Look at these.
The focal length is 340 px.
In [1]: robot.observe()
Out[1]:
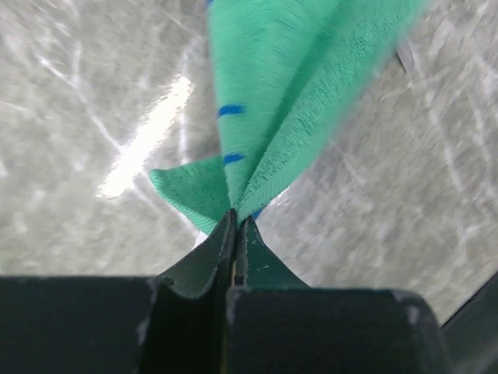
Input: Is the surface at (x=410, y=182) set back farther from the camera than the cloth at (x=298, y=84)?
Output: yes
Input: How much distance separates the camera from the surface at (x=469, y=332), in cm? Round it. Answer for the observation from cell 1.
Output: 30
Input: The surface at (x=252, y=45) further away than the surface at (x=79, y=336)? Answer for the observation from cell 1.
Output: yes
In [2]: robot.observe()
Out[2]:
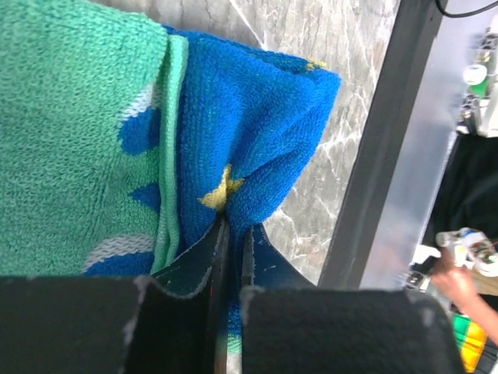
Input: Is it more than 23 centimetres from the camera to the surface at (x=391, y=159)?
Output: yes
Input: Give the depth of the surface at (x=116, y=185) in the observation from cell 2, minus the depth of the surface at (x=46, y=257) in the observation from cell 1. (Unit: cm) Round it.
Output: -16
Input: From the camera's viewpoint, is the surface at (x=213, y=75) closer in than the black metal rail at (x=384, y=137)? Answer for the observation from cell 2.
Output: yes
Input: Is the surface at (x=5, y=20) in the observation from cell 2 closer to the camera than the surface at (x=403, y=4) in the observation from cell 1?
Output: yes
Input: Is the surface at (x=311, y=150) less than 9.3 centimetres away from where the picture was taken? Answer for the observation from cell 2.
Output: no
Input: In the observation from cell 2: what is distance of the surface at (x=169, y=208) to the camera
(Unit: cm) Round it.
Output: 12
